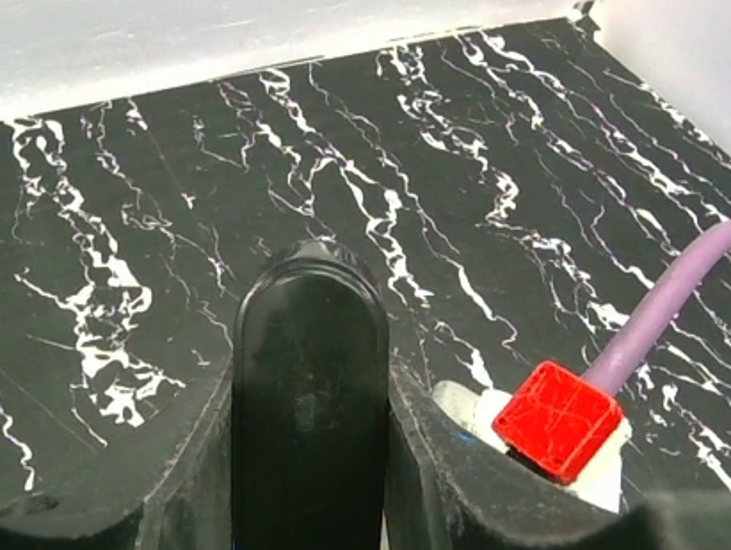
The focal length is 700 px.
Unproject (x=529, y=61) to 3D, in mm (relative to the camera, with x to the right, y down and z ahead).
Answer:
(168, -220, 735)

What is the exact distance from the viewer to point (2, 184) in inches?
19.38

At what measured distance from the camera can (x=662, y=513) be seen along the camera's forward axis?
3.7cm

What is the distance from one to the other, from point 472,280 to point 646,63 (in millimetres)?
436

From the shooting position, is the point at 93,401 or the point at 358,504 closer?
the point at 358,504

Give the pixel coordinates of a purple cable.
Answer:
[673, 289]

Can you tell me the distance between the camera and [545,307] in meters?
0.522

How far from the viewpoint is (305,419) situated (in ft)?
0.398

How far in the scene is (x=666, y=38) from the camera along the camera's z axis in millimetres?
780

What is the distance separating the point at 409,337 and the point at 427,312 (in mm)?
27

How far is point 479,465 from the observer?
0.294 ft

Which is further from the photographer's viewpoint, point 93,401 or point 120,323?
point 120,323

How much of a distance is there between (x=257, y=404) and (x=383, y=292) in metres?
0.381

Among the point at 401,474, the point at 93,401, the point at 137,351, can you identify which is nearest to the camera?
the point at 401,474

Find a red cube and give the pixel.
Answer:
(559, 415)

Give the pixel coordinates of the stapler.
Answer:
[310,369]

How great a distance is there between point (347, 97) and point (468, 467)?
580 mm

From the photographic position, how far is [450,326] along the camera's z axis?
0.493 meters

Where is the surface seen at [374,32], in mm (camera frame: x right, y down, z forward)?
(8, -239, 697)

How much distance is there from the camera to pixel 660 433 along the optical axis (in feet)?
1.547
